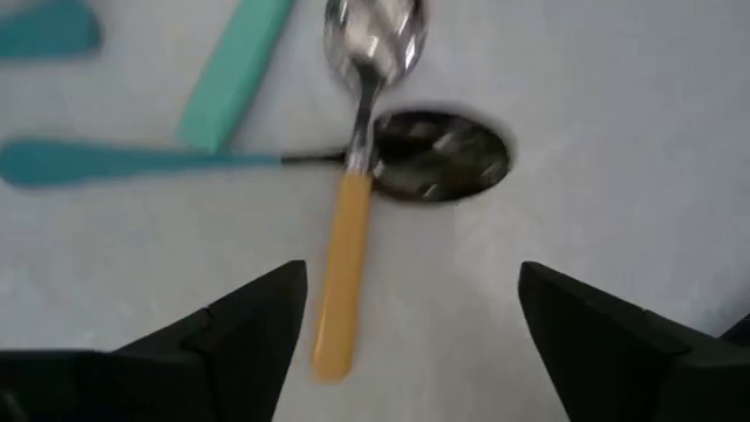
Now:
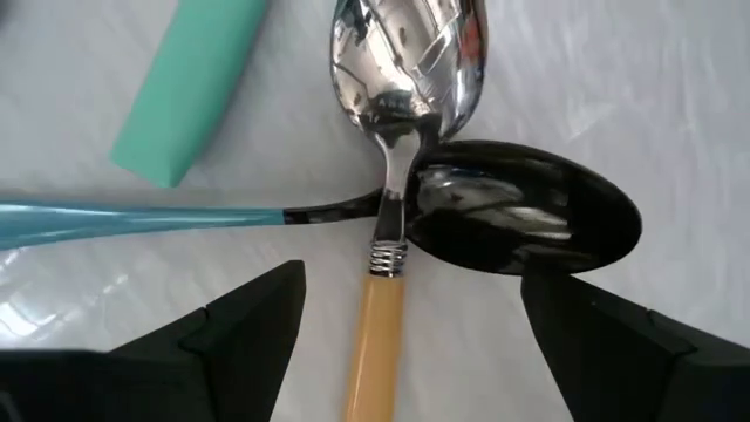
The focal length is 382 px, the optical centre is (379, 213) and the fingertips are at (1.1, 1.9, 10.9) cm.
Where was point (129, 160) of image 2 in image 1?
[188, 133]
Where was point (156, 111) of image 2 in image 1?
[208, 92]
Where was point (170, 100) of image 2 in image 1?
[218, 83]
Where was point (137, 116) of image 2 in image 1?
[195, 96]
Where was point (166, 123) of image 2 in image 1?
[214, 100]
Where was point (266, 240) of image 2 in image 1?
[266, 182]
